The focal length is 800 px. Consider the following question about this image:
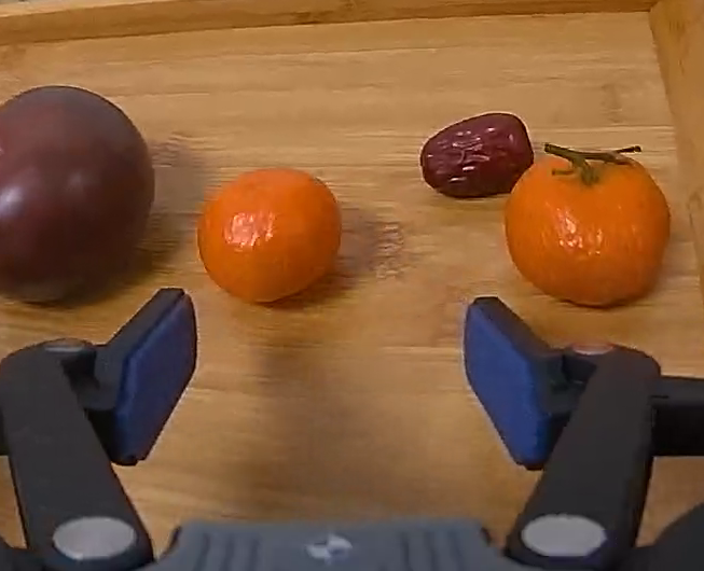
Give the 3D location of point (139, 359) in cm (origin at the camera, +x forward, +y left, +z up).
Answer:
(10.7, 2.9, -1.1)

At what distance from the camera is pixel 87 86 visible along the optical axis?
0.980 feet

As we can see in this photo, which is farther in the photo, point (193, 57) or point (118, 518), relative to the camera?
point (193, 57)

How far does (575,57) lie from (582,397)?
198 millimetres

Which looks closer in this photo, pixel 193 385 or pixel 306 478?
pixel 306 478

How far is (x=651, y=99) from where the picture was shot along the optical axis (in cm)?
23.9

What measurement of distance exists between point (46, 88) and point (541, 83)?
156mm

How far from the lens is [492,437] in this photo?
175 millimetres

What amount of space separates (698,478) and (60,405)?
4.61 inches

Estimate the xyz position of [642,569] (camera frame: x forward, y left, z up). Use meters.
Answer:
(0.060, -0.023, -0.024)

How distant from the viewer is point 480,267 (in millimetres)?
208

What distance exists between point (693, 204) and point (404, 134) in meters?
0.092

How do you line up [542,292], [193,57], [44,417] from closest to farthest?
[44,417] < [542,292] < [193,57]

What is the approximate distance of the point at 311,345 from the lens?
0.201m

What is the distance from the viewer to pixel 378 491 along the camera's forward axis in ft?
0.565

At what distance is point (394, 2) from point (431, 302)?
0.139 metres

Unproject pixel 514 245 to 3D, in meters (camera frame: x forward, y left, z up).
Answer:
(0.192, -0.039, 0.009)

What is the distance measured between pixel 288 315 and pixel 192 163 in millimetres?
76

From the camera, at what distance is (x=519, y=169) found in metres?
0.216

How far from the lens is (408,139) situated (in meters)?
0.245

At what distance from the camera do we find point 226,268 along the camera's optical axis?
20.1 cm

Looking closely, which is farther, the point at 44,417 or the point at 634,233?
the point at 634,233

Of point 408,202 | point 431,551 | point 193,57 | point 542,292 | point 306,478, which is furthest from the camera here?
point 193,57
